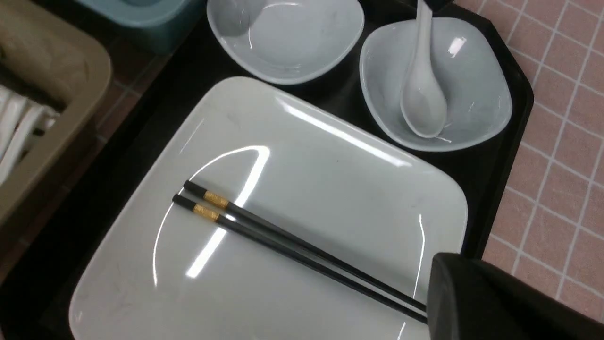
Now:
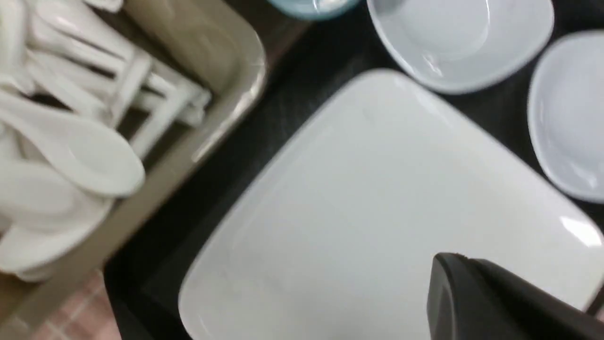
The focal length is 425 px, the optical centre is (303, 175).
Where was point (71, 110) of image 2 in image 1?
out of view
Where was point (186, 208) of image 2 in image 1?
[76, 229]
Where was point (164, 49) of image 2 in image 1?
[48, 99]
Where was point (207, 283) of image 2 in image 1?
[98, 290]
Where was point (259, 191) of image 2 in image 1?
[142, 199]
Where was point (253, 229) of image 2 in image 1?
[141, 235]
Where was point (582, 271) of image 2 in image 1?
[448, 216]
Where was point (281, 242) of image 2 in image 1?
[169, 242]
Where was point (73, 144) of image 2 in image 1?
out of view
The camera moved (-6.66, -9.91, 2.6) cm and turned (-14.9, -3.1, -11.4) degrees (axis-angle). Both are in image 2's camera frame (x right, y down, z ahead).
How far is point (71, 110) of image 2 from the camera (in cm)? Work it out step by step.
Same point in image 1: out of view, so can't triangulate
Depth by eye ≈ 26.1 cm
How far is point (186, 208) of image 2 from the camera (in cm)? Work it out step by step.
Same point in image 1: (76, 229)
Lens distortion: small
Corrected for the turn = (76, 229) rotated by (14.9, 3.1, 11.4) degrees = (107, 75)
Parallax in y = 75 − 208 = -133 px
Pixels from centre = 75 − 175 = -100 px
Depth = (focal length × move down − pixels from centre × move ahead) / parallax = (425 × (-9.91) − (-100) × 2.6) / (-133) = (-4211.75 − (-260)) / (-133) = -3951.75 / (-133) = 29.7 cm
